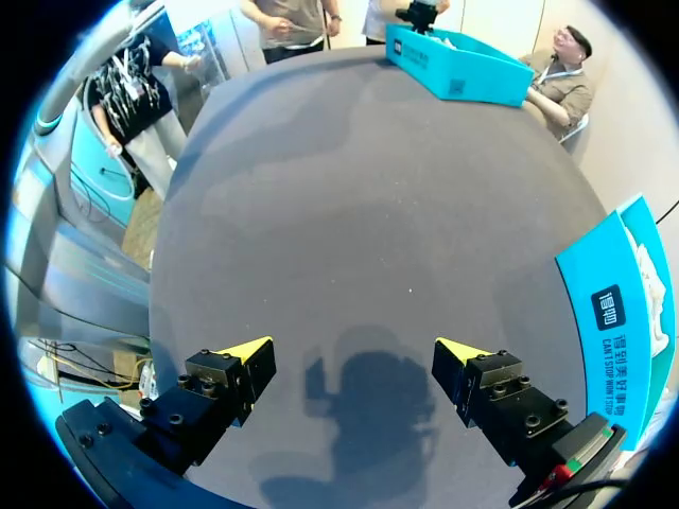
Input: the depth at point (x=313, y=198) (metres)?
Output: Around 0.294 metres.
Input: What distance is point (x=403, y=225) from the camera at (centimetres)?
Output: About 27.1 centimetres from the camera.
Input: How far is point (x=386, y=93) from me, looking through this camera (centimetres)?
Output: Point (x=386, y=93) sits about 40.0 centimetres away.
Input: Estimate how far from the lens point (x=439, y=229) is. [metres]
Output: Point (x=439, y=229) sits about 0.266 metres away.
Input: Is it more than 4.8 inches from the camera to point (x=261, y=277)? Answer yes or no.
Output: Yes
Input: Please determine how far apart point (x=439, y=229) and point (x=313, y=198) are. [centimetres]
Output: Best guess: 17.2 centimetres.
